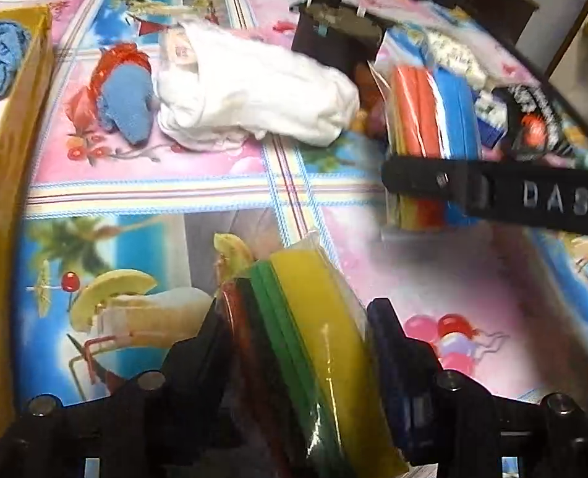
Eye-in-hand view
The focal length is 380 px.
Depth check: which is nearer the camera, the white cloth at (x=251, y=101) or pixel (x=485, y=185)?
pixel (x=485, y=185)
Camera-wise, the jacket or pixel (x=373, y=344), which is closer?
no jacket visible
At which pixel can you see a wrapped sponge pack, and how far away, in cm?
(x=319, y=361), 10 centimetres
